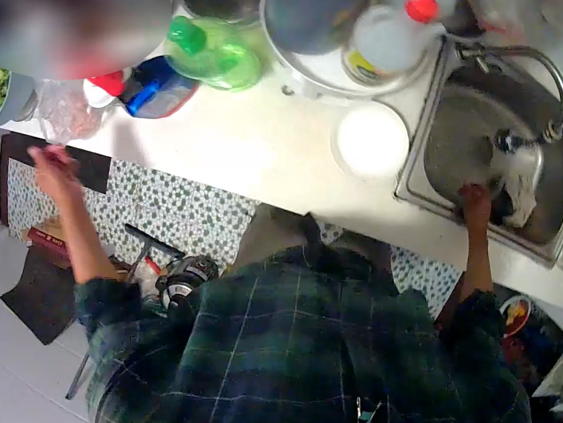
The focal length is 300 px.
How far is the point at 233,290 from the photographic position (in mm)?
338

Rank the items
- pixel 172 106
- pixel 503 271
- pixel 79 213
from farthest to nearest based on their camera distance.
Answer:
pixel 503 271 > pixel 172 106 > pixel 79 213

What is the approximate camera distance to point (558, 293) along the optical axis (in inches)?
22.09

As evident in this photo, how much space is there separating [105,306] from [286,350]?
0.28 meters

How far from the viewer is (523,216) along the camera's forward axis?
0.68m

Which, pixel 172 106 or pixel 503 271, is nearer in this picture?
pixel 172 106

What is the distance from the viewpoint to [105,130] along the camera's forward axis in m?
0.57

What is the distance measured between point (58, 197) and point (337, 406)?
1.510ft

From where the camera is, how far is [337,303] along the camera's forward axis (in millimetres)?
310

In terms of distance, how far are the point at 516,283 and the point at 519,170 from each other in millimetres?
334

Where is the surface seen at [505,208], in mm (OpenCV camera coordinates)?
(641, -23, 696)

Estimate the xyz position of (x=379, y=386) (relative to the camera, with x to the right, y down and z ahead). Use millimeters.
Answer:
(82, 141, 210)

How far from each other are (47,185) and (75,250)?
0.12 meters

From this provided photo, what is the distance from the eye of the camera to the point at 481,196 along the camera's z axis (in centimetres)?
52.3

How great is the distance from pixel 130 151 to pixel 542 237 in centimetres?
113.2

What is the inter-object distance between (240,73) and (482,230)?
0.55m

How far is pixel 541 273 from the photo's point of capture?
0.57 meters

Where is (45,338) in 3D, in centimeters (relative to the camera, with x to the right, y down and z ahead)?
(-102.2, 52.0, 93.1)

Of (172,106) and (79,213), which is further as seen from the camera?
(172,106)

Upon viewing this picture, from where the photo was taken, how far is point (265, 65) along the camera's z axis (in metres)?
0.51

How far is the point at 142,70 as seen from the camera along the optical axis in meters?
0.40

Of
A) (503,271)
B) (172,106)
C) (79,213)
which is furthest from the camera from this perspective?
(503,271)
